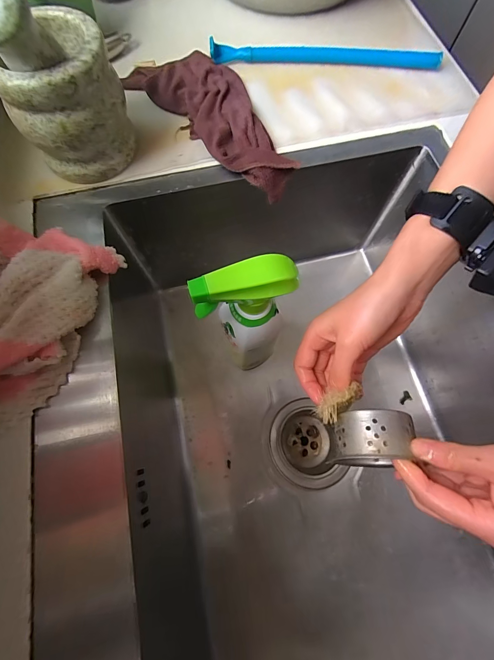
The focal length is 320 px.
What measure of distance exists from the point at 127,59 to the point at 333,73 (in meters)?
0.266

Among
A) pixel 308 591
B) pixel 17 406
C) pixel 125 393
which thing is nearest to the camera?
pixel 17 406

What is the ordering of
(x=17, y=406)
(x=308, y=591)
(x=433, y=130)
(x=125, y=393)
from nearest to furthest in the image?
(x=17, y=406)
(x=433, y=130)
(x=308, y=591)
(x=125, y=393)

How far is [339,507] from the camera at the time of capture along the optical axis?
41.0 cm

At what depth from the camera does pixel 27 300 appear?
0.246 meters

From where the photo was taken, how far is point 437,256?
25.5 cm

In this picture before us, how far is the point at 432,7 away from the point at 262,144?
124.8cm

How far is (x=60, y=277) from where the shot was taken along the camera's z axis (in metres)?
0.259

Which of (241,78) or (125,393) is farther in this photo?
(125,393)

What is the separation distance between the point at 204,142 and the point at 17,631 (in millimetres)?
437

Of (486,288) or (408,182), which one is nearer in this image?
(486,288)

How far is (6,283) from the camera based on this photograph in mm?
239

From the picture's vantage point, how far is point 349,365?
27.0 centimetres

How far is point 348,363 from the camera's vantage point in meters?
0.270

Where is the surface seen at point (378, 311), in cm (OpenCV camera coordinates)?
(10.5, -1.6, 25.9)

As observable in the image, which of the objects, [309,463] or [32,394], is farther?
[309,463]

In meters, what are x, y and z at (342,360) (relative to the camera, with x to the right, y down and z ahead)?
(0.079, 0.025, 0.270)

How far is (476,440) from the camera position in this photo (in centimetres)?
50.2

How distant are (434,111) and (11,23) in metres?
0.410

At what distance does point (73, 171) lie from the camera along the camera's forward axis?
0.998 ft

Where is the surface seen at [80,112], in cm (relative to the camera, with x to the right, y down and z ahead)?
(-14.0, -18.3, 25.3)

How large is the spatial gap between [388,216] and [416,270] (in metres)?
0.230

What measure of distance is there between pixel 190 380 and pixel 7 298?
271 millimetres
